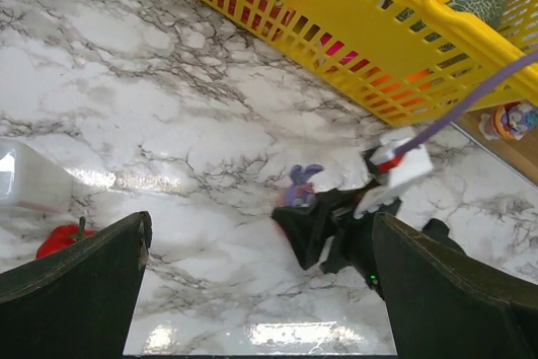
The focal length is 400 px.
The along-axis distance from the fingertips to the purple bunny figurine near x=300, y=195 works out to 18.5 cm.
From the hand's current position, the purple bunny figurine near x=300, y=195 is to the right.
